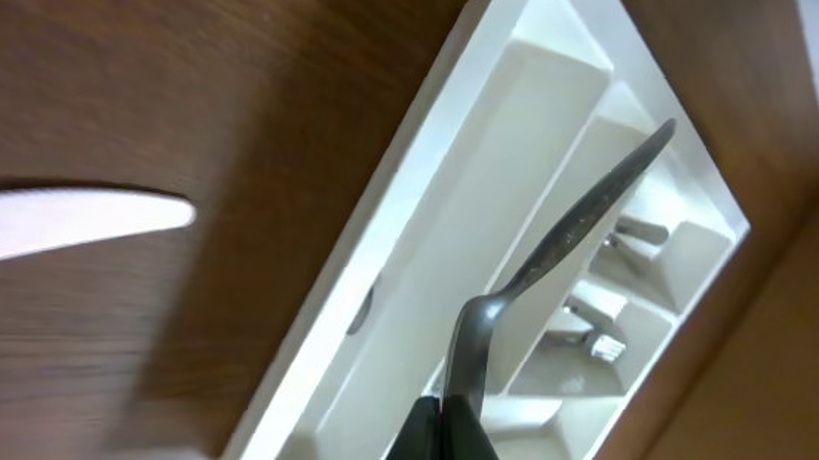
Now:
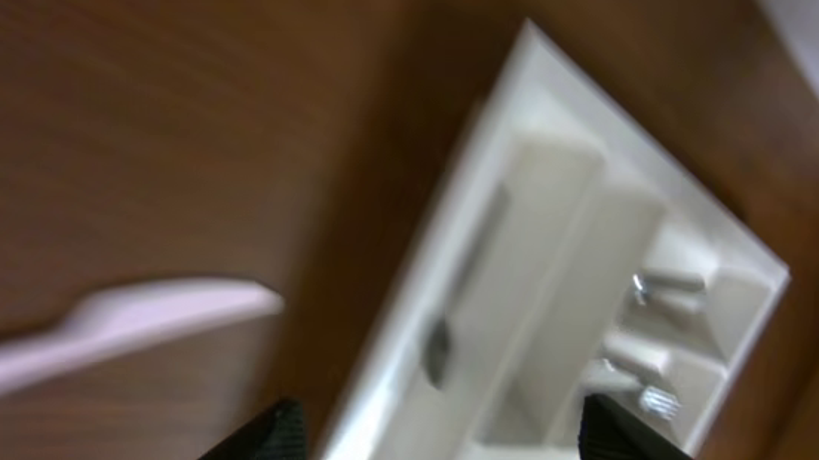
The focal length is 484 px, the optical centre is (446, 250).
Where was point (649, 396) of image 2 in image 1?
[599, 343]
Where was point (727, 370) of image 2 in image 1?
[678, 318]
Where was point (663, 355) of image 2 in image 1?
[619, 301]
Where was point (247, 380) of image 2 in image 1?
[169, 315]
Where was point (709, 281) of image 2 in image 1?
[674, 230]
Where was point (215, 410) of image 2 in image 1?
[130, 349]
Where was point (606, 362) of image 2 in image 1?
[566, 306]
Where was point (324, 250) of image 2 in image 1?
[270, 162]
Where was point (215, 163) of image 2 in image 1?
[121, 29]
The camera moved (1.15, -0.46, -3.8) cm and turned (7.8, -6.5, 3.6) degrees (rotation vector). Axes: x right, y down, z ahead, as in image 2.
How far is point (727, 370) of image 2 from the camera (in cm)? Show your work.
In image 1: (678, 318)
Lens distortion: small
With the camera's turn undone = (678, 318) rotated by (-7.8, 6.5, -3.6) degrees = (764, 376)
Shift in x = 764 - 727 = 37 px
Pixels from centre = 764 - 446 = 318 px
Depth = (focal length * move right - pixels from centre * move ahead) / shift = (484 * 1.15 - 318 * (-3.8)) / 37 = (556.6 - (-1208.4)) / 37 = 1765 / 37 = 47.7 cm
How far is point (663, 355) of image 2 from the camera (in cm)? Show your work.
In image 1: (619, 301)
Lens distortion: small
With the camera's turn undone = (619, 301) rotated by (-7.8, 6.5, -3.6) degrees = (694, 360)
Shift in x = 694 - 663 = 31 px
Pixels from centre = 694 - 446 = 248 px
Depth = (focal length * move right - pixels from centre * move ahead) / shift = (484 * 1.15 - 248 * (-3.8)) / 31 = (556.6 - (-942.4)) / 31 = 1499 / 31 = 48.4 cm
